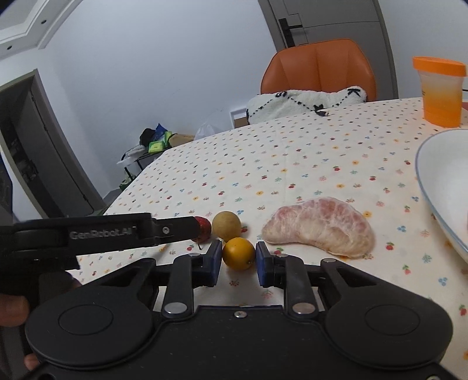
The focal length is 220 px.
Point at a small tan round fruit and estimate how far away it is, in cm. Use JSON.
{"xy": [226, 226], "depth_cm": 18.3}
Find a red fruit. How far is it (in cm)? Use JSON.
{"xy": [207, 232], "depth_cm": 19.5}
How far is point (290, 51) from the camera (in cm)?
75.7
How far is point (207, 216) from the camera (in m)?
0.237
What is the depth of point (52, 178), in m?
2.084
